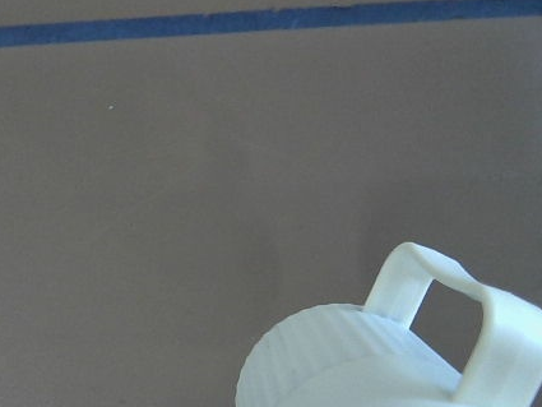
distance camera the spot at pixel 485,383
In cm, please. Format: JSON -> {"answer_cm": 15.6}
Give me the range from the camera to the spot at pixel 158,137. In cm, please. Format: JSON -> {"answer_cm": 29.1}
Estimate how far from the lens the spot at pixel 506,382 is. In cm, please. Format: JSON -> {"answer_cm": 15.8}
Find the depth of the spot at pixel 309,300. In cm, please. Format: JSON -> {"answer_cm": 30.3}
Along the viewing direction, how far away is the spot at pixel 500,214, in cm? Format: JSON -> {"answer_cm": 30.5}
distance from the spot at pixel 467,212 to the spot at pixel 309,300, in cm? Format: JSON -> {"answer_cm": 8.9}
